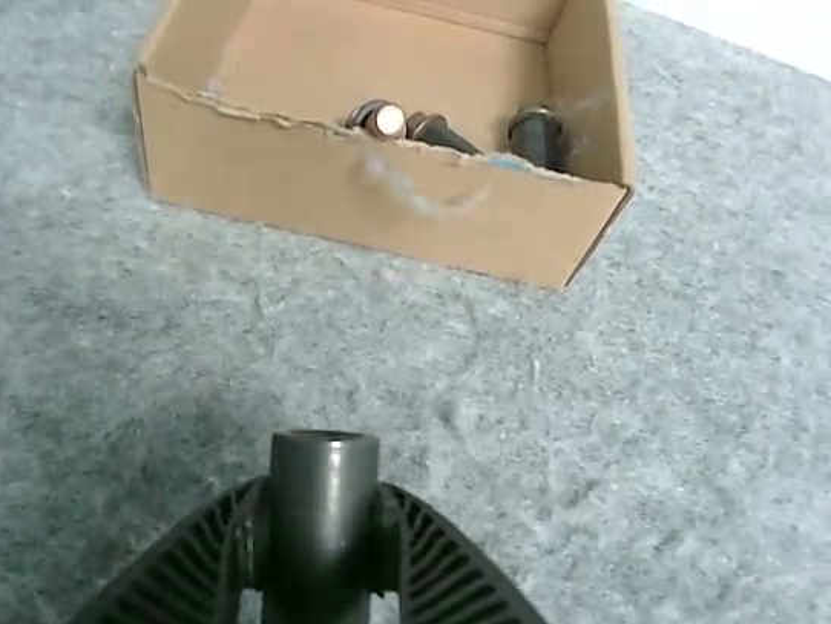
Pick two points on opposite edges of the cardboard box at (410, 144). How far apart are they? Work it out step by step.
Actual span ≈ 15.3 cm
Opposite edges: (141, 144), (633, 144)
Apparent span = 633 - 141 = 492 px
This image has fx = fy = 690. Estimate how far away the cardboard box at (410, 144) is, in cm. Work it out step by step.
Depth = focal length · actual span / apparent span = 690 · 15.3 / 492 = 21.5 cm
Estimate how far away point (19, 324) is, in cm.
20.2
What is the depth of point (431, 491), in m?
0.195
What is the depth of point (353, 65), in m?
0.295
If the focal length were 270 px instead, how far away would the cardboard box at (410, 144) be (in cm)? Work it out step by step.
Depth = focal length · actual span / apparent span = 270 · 15.3 / 492 = 8.4 cm
